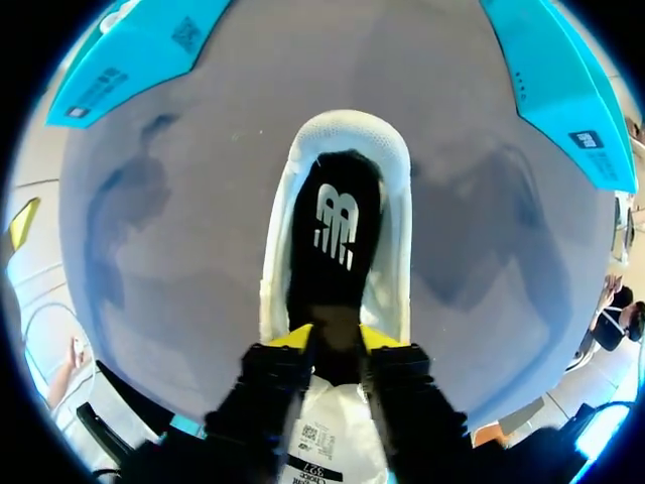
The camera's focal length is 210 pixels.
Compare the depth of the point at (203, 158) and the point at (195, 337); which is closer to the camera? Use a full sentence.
When the point at (203, 158) and the point at (195, 337) are compared by distance to the camera, the closer is the point at (203, 158).
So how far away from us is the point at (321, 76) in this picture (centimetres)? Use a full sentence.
The point at (321, 76) appears at a camera distance of 15.2 centimeters.
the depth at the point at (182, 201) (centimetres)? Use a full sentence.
From the look of it, the point at (182, 201) is 17.6 centimeters from the camera.
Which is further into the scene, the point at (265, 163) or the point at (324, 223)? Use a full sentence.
Between the point at (265, 163) and the point at (324, 223), the more distant from the lens is the point at (265, 163).
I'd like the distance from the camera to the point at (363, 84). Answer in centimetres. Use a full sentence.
Along the camera's viewing axis, the point at (363, 84) is 15.5 centimeters out.
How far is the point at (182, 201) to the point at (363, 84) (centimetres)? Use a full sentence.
Measured in 3D, the distance from the point at (182, 201) to the point at (363, 84) is 21.5 centimeters.
